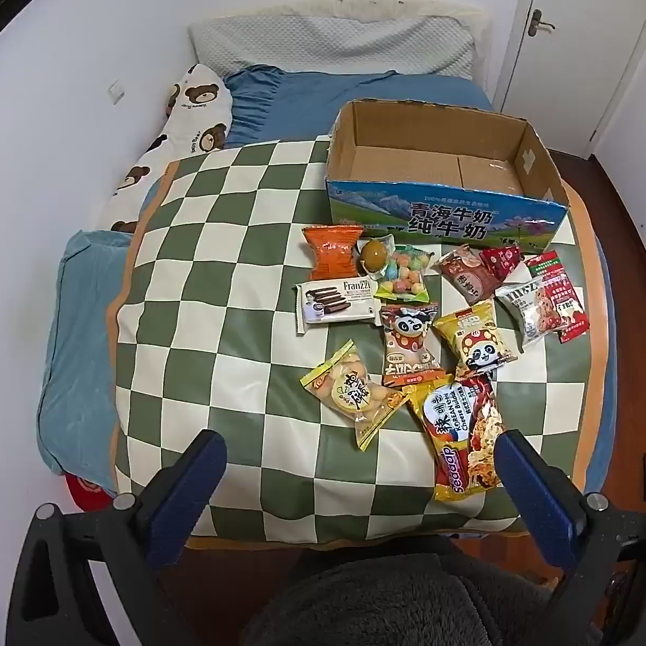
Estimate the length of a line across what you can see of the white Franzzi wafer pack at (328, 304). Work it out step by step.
Physical size ≈ 11.5 cm
Edges: (296, 308), (379, 299)
Apparent size = √((379 − 296)² + (308 − 299)²) = 83 px
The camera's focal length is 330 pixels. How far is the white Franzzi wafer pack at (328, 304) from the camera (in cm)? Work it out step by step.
Depth = focal length × physical size / apparent size = 330 × 11.5 / 83 = 45.7 cm
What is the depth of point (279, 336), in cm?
44.9
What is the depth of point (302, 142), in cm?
55.2
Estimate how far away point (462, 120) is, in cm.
46.5
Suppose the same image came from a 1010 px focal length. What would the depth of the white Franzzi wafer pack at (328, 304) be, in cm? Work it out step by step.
Depth = focal length × physical size / apparent size = 1010 × 11.5 / 83 = 139.9 cm
